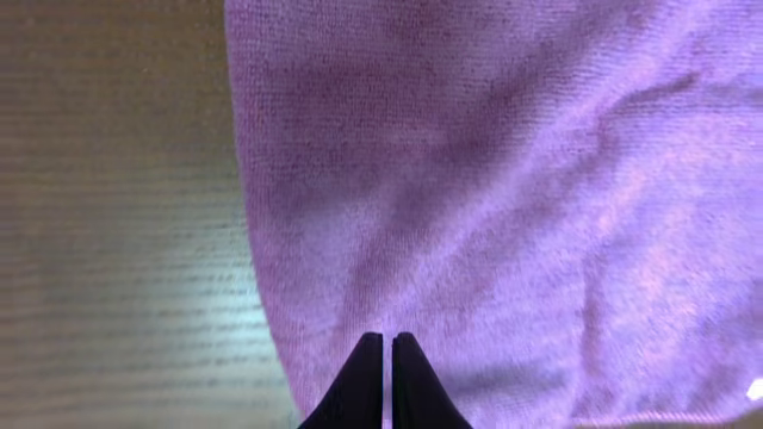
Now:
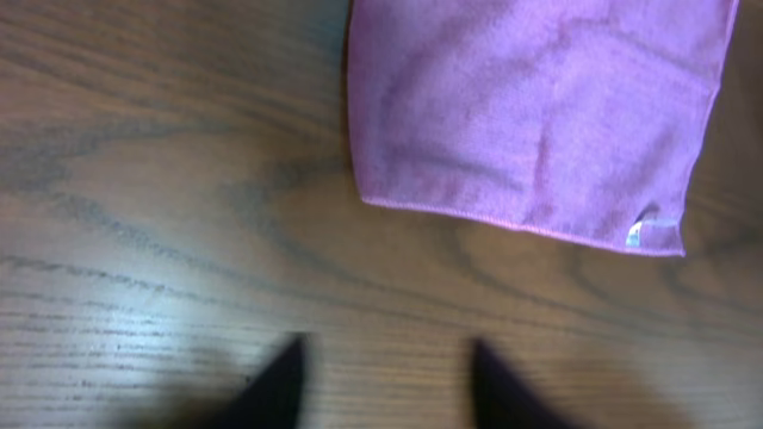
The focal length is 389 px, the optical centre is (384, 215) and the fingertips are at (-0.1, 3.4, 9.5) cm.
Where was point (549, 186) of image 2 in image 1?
[606, 368]
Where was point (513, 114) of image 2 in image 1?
[535, 286]
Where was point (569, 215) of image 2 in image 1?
[645, 382]
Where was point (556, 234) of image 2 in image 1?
[626, 418]
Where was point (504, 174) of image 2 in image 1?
[534, 368]
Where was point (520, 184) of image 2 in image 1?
[560, 374]
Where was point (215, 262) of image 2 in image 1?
out of view
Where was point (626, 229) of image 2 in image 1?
[743, 390]
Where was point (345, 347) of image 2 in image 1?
out of view
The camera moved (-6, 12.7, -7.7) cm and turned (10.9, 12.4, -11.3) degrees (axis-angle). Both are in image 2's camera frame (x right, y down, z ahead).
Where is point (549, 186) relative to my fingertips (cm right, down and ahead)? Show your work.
Match in image 1: (606, 368)
Lens distortion: small
With the camera's turn undone = (606, 368) rotated by (-10.9, -12.4, 11.3) degrees = (482, 477)
Parallax in y = 477 − 186 = 291 px
Pixels from centre = 477 − 215 = 262 px
Depth = (focal length × move down − pixels from centre × move ahead) / parallax = (389 × 12.7 − 262 × (-7.7)) / 291 = (4940.3 − (-2017.4)) / 291 = 6957.7 / 291 = 23.9 cm
Right of the camera = (x − centre x) × depth / focal length = (549 − 384) × 23.9 / 389 = 10.1 cm
Down from the camera = (y − centre y) × depth / focal length = (186 − 215) × 23.9 / 389 = -1.8 cm
From the fingertips = (right, down, depth) − fingertips = (10.1, -1.8, 23.9) − (-0.1, 3.4, 9.5) = (10.2, -5.2, 14.4) cm
If I closed now, would that point be between the fingertips? no
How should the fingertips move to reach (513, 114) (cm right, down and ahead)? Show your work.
Match in image 1: (535, 286)
Lens distortion: small
With the camera's turn undone = (535, 286) rotated by (-10.9, -12.4, 11.3) degrees = (427, 381)
Parallax in y = 381 − 114 = 267 px
Pixels from centre = 381 − 215 = 166 px
Depth = (focal length × move down − pixels from centre × move ahead) / parallax = (389 × 12.7 − 166 × (-7.7)) / 267 = (4940.3 − (-1278.2)) / 267 = 6218.5 / 267 = 23.3 cm
Right of the camera = (x − centre x) × depth / focal length = (513 − 384) × 23.3 / 389 = 7.7 cm
Down from the camera = (y − centre y) × depth / focal length = (114 − 215) × 23.3 / 389 = -6.0 cm
From the fingertips = (right, down, depth) − fingertips = (7.7, -6.0, 23.3) − (-0.1, 3.4, 9.5) = (7.8, -9.4, 13.8) cm
If I closed now, would that point be between the fingertips? no
